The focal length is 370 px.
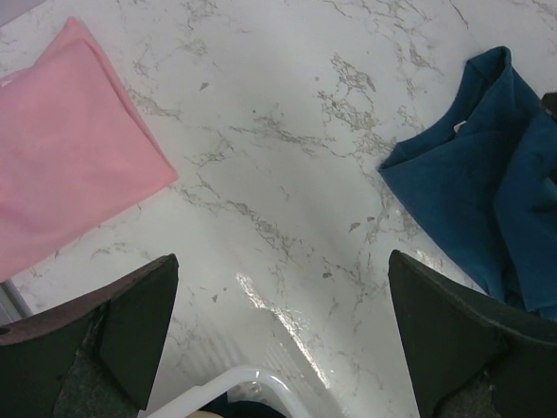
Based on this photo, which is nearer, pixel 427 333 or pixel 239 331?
pixel 427 333

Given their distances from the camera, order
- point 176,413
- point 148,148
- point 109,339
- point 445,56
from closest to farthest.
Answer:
point 109,339, point 176,413, point 148,148, point 445,56

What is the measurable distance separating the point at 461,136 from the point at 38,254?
18.49 inches

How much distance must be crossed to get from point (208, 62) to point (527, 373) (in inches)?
16.54

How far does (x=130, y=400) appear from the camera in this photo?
105 millimetres

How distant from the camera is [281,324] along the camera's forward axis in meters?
0.41

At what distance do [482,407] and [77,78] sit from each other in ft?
1.41

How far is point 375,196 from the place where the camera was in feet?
1.37

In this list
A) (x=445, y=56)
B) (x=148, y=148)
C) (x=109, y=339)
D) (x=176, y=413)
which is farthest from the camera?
(x=445, y=56)

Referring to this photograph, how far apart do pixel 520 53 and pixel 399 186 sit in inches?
8.78

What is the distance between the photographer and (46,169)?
0.38 m

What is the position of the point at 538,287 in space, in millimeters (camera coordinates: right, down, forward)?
(266, 80, 369)

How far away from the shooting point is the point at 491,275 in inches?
15.82

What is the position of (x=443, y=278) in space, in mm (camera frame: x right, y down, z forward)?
(51, 22, 113)

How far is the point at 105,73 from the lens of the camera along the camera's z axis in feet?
1.27

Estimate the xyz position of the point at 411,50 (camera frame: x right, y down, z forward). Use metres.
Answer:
(0.153, -0.182, 0.424)

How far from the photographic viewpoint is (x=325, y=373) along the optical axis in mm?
408

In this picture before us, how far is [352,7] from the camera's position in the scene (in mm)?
424

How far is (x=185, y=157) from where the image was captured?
412 millimetres

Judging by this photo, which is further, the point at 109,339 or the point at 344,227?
the point at 344,227

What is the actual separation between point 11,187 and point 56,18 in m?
0.19

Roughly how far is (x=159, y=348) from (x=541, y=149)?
0.39 meters

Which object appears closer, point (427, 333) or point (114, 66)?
point (427, 333)
